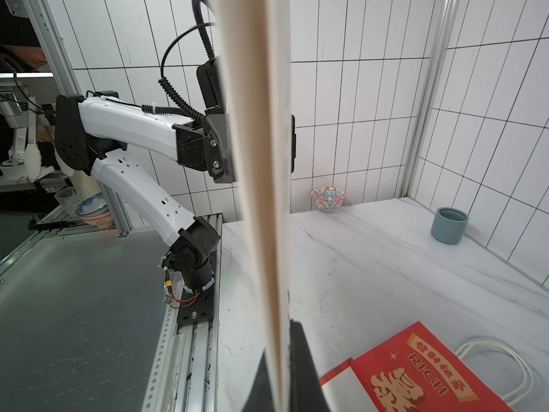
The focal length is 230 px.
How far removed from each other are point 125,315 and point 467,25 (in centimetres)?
106.4

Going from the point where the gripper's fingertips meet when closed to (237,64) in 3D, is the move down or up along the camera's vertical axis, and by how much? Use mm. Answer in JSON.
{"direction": "up", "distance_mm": 80}

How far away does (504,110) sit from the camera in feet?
1.75

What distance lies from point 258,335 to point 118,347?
25.1 centimetres

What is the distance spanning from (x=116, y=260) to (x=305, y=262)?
49.9 cm

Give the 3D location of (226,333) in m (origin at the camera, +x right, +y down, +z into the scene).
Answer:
(-0.090, 0.225, 0.443)

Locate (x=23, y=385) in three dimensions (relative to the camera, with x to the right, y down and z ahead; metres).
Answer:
(-0.402, 0.270, 0.389)

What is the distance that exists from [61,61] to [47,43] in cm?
3.3

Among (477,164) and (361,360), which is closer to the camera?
(361,360)

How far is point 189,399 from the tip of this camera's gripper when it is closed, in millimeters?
370

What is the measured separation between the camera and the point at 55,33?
0.52 meters

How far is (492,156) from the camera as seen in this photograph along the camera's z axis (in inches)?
22.47

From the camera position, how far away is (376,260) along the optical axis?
57.4 cm

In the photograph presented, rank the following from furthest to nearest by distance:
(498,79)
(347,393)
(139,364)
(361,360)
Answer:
(498,79) > (139,364) > (361,360) > (347,393)

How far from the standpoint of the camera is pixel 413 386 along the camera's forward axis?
1.109 feet

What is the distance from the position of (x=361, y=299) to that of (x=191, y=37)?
2.264 feet

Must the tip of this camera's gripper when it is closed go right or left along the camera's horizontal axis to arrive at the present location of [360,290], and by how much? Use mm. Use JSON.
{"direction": "right", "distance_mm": 186}

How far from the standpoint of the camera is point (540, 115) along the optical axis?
1.533 ft

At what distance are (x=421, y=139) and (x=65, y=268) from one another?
112.7 centimetres

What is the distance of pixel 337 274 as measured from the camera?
544mm

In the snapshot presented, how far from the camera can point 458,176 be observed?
2.189 feet

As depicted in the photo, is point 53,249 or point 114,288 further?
point 53,249

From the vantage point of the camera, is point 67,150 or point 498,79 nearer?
point 67,150

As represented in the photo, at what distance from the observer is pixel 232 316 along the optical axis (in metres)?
0.47

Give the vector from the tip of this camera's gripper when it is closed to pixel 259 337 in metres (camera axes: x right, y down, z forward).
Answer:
(-0.033, 0.177, 0.335)

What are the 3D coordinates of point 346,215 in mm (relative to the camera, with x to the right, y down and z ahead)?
(243, 30, 761)

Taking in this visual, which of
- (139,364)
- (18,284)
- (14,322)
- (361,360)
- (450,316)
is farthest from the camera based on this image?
(18,284)
